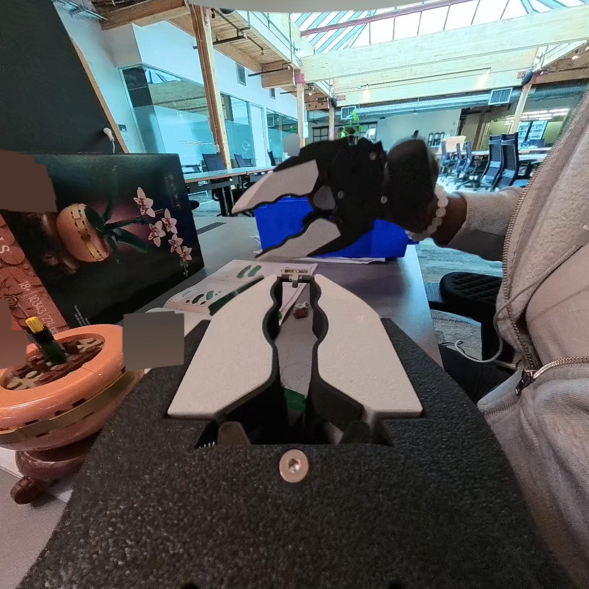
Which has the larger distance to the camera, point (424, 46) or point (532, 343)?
Point (424, 46).
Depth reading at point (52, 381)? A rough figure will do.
13 centimeters.
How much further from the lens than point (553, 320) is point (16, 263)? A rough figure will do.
4 centimeters.
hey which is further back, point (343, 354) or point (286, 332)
Point (286, 332).
